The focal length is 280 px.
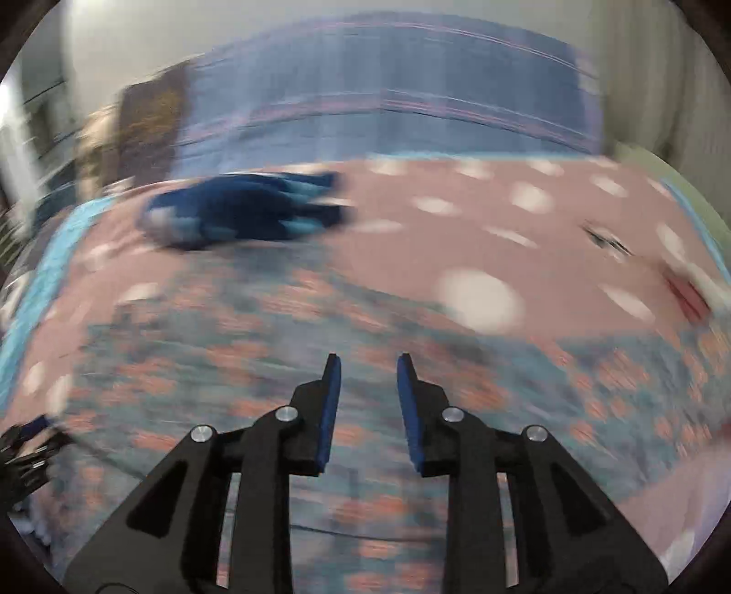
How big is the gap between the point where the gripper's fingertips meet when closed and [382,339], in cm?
9.1

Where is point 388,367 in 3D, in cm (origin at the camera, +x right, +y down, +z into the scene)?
(1.8, 5.7, 20.5)

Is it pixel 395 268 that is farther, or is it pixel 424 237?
pixel 424 237

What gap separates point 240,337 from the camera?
0.763 feet

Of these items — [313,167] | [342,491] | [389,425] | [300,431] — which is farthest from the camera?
[313,167]

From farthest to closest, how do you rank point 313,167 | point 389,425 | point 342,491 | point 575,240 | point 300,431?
1. point 313,167
2. point 575,240
3. point 389,425
4. point 342,491
5. point 300,431

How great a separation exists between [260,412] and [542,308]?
0.258 m

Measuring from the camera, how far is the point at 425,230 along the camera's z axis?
34.4cm

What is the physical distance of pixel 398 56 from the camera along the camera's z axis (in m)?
0.633

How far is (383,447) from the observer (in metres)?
0.167

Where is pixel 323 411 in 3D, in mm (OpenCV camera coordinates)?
(-13, 38, 83)

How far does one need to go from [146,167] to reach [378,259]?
1.081 metres

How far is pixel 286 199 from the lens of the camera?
1.000 ft

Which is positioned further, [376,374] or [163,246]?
[163,246]

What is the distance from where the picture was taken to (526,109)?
2.095ft

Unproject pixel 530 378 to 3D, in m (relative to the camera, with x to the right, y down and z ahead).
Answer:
(0.118, 0.062, 0.169)

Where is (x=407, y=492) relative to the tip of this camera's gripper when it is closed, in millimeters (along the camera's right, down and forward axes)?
(25, 87, 11)

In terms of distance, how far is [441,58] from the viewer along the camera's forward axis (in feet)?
2.045

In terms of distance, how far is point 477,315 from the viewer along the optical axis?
0.226 metres

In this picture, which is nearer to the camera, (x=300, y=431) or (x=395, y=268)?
(x=300, y=431)

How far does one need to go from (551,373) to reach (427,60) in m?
0.893

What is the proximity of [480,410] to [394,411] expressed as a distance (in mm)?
59

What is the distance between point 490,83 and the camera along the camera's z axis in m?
0.631

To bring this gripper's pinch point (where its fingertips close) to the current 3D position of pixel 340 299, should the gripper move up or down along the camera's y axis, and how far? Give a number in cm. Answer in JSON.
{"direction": "up", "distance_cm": 2.9}

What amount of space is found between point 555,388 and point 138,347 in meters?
0.393

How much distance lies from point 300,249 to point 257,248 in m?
0.046

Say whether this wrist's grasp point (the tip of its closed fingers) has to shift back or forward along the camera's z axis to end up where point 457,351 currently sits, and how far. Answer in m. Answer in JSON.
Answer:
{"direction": "forward", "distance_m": 0.067}
